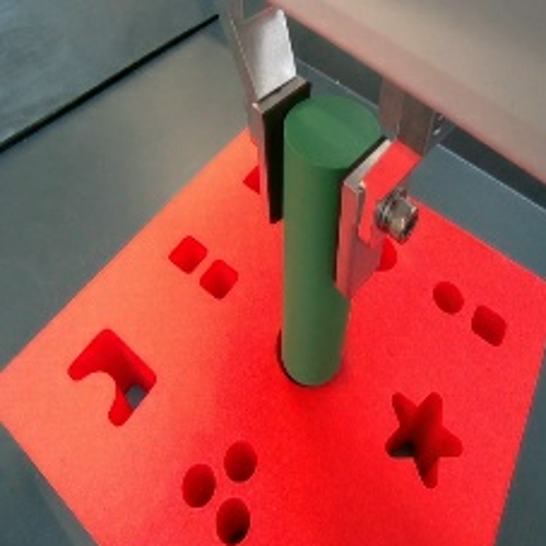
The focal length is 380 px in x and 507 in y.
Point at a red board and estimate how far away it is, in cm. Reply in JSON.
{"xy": [234, 487], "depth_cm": 16.9}
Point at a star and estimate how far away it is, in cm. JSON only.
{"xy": [419, 434], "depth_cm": 21.6}
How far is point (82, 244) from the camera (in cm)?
29.3
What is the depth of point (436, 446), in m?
0.196
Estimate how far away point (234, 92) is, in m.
0.391
